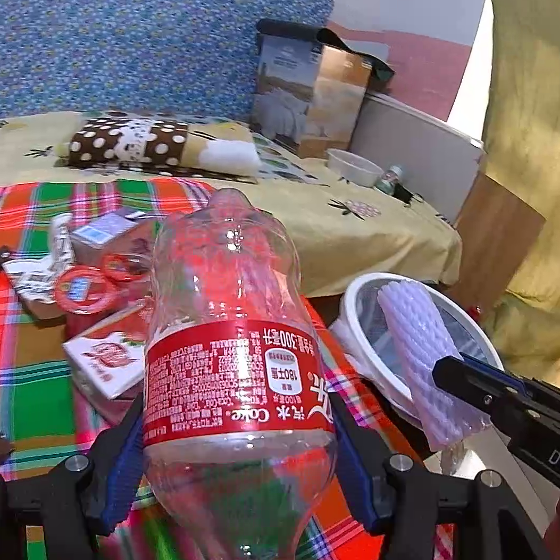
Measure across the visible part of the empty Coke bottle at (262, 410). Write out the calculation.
Actual span ≈ 5.8 cm
Endpoints: (143, 410), (331, 410)
Span in the image = 331 - 143 = 188 px
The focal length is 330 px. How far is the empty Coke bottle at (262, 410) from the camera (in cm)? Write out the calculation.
Distance = focal length * actual span / span in the image = 330 * 5.8 / 188 = 10.2 cm
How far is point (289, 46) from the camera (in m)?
0.97
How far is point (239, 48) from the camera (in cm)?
111.1
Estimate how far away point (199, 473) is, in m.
0.08
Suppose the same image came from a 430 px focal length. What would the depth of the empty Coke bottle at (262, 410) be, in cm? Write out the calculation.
Distance = focal length * actual span / span in the image = 430 * 5.8 / 188 = 13.3 cm
